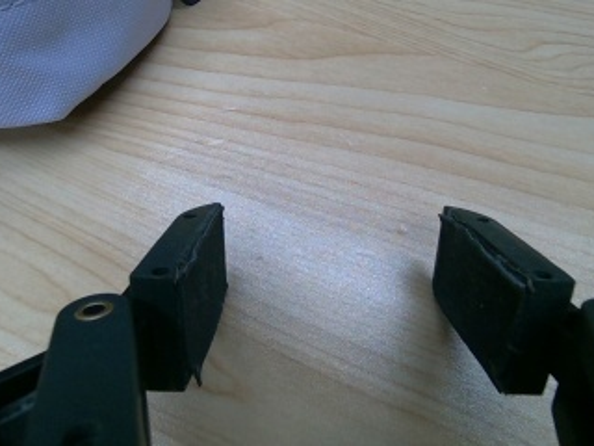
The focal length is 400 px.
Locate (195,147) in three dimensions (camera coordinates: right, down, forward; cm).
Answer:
(-3.3, -2.4, 13.1)

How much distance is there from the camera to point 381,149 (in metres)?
0.13

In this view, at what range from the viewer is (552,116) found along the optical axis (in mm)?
138

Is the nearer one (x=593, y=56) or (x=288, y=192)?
(x=288, y=192)

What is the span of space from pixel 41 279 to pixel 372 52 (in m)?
0.13

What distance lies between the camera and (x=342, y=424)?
3.61 inches

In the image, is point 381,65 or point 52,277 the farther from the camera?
point 381,65

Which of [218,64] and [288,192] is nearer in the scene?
[288,192]

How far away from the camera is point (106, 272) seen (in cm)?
11.0

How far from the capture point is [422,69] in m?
0.15

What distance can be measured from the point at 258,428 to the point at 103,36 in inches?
4.72

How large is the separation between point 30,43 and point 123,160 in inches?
1.52

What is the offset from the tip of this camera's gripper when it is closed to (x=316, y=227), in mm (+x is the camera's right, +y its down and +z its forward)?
(-4, -5, 4)

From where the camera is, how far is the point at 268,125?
0.14 m

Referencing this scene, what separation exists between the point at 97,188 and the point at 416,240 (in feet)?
0.32

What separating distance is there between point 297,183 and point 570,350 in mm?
81

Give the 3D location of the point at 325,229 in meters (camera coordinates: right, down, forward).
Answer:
(0.008, 0.002, 0.117)

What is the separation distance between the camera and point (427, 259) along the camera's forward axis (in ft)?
0.37

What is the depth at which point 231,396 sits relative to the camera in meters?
0.10

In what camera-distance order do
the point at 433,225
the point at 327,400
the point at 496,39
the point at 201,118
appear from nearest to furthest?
the point at 327,400
the point at 433,225
the point at 201,118
the point at 496,39

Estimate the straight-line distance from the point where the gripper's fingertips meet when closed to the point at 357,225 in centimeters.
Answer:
1.1

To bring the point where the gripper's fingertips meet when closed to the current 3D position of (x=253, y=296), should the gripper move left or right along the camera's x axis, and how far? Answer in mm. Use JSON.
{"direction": "left", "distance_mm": 21}

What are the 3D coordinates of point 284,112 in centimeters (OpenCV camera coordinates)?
(-0.4, -3.8, 13.8)

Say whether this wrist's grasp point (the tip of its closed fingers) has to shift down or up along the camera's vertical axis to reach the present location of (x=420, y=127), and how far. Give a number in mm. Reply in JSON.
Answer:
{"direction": "up", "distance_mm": 39}

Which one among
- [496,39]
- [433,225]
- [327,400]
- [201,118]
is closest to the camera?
[327,400]

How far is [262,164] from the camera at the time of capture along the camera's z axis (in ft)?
0.42

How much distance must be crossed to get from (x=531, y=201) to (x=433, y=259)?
3.8 cm
